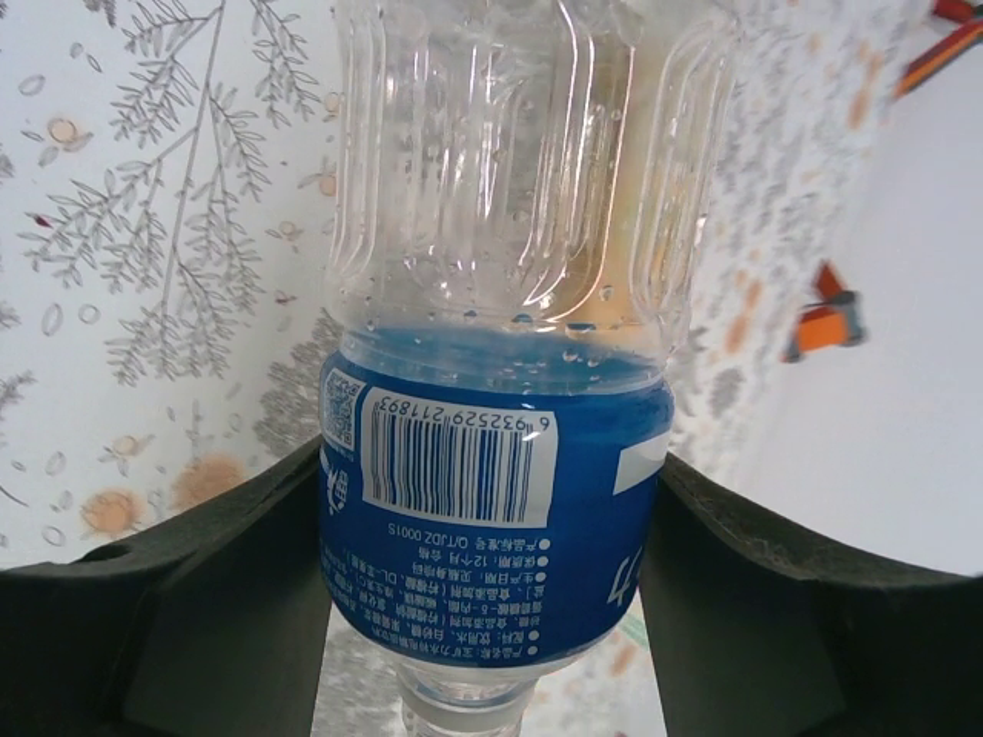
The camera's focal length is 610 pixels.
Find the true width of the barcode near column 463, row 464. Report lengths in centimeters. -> 1.7
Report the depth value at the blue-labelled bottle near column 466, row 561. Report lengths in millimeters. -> 90
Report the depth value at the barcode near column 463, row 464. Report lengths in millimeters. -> 87
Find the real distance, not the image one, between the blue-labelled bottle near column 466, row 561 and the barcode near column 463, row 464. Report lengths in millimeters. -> 16
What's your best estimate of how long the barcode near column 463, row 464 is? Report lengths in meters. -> 0.029
